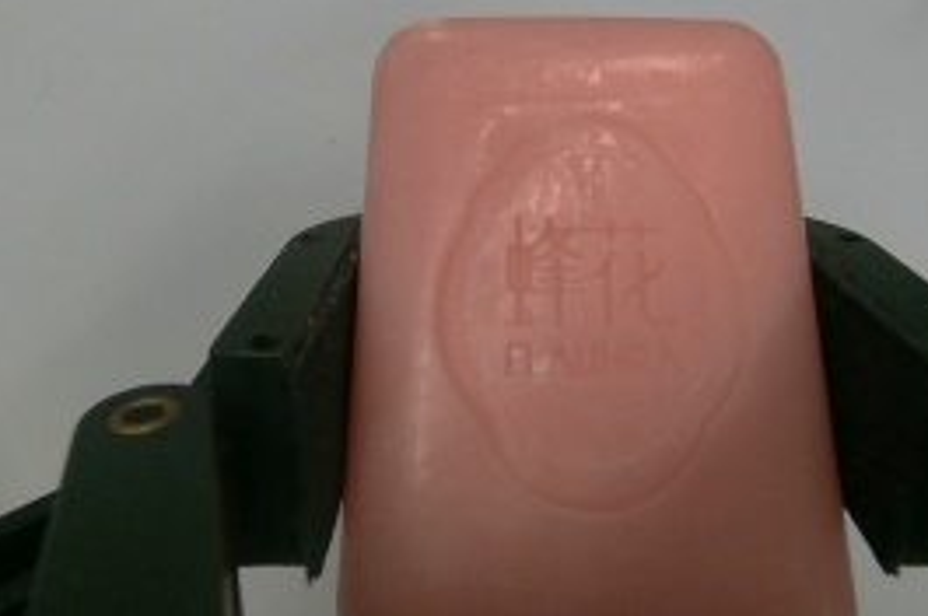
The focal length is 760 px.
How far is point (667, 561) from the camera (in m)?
0.07
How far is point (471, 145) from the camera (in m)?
0.08
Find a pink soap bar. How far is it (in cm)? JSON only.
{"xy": [597, 491], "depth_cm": 6.9}
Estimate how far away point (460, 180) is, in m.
0.08
